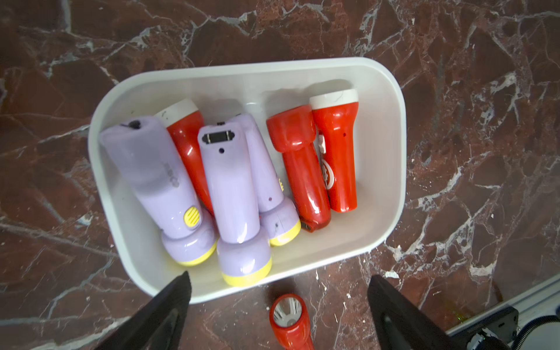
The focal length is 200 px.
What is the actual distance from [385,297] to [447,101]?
29.8 cm

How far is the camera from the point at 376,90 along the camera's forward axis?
0.597ft

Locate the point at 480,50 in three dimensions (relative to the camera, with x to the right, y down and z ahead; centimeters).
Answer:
(27.3, -15.7, 26.5)

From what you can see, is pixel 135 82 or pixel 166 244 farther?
pixel 166 244

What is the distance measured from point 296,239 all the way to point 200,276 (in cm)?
9.6

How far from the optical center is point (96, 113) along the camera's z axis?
0.403 ft

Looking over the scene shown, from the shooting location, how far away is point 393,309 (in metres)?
0.074

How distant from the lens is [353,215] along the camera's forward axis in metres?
0.228

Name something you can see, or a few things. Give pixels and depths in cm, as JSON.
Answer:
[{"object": "white storage box", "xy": [390, 121], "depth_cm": 18.6}]

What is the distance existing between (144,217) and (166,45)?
0.477 ft

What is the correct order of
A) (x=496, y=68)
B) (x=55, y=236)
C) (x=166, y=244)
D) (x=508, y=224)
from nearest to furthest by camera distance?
(x=166, y=244) → (x=55, y=236) → (x=496, y=68) → (x=508, y=224)

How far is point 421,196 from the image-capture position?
0.927 feet

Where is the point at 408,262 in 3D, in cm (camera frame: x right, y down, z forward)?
(19.7, 12.6, 29.8)

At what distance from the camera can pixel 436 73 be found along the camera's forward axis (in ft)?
0.833

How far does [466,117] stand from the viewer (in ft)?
0.914

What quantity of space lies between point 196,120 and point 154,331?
134 mm

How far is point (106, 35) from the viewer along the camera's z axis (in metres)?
0.169

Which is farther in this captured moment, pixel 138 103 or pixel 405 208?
pixel 405 208
